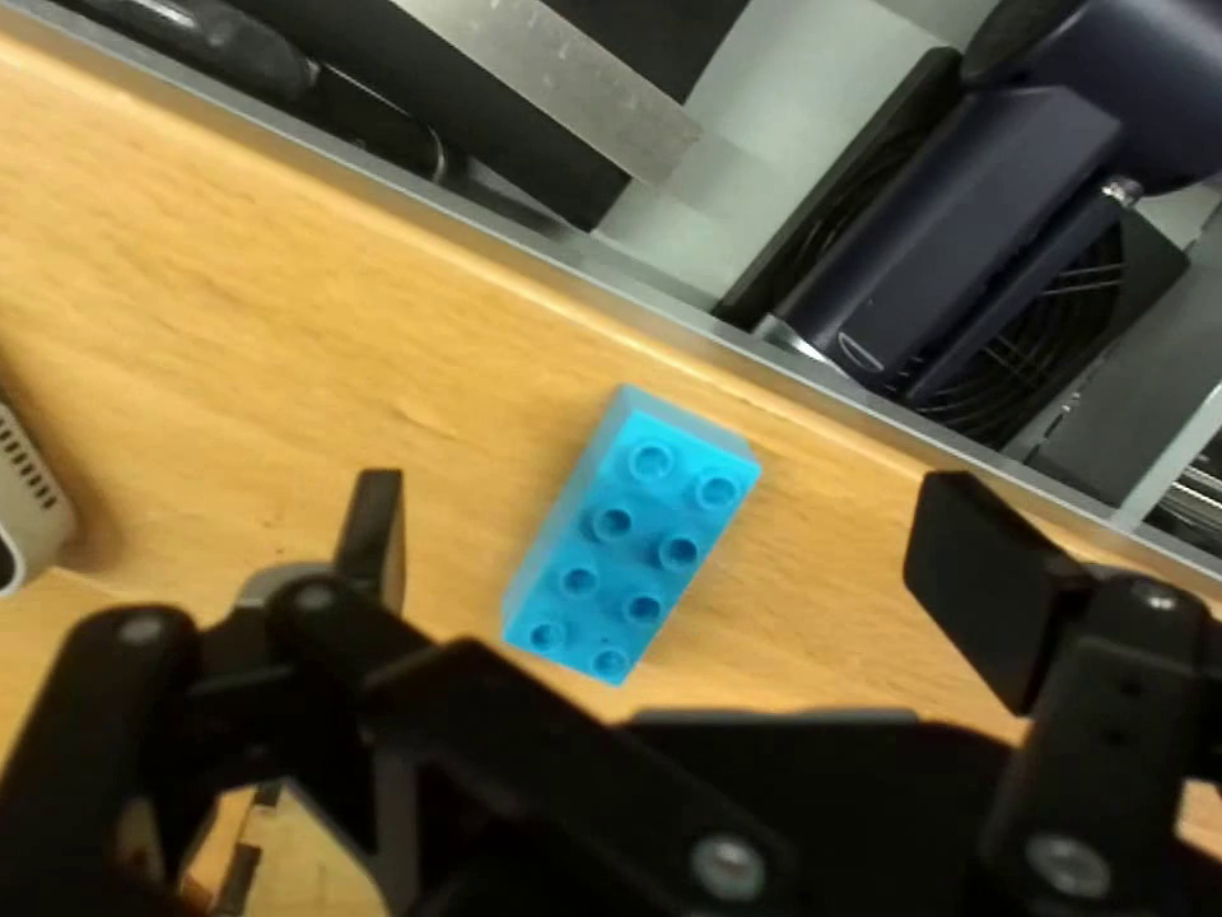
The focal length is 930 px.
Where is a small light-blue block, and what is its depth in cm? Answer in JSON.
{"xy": [632, 541], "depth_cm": 22.5}
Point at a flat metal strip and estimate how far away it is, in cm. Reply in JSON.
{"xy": [572, 79], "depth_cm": 31.0}
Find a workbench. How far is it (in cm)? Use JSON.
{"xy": [222, 345], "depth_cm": 22.7}
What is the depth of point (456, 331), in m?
0.223
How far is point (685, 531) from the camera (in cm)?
22.3
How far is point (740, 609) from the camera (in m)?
0.254
